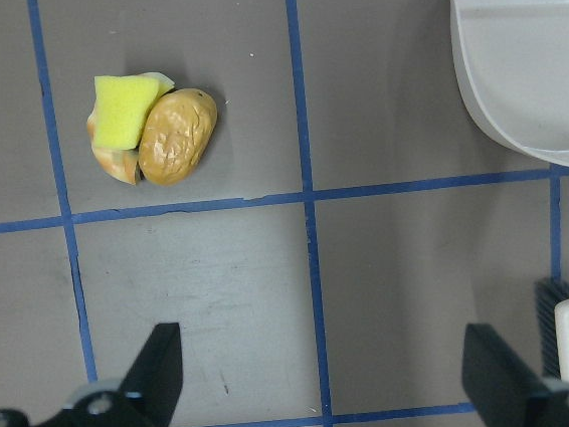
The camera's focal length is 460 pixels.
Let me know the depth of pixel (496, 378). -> 11.4 cm
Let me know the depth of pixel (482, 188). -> 45.0 cm
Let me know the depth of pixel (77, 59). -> 44.0 cm
